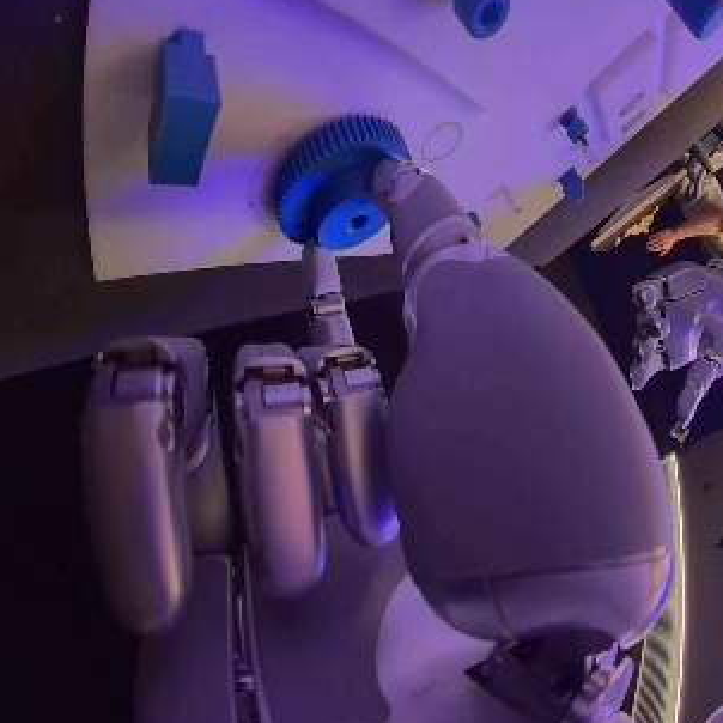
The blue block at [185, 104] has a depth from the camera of 5.3cm.
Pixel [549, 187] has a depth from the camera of 25.2cm.
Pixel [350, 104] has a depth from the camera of 10.0cm.
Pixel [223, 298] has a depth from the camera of 18.4cm.
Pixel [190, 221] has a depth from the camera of 11.7cm.
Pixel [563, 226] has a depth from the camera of 40.9cm.
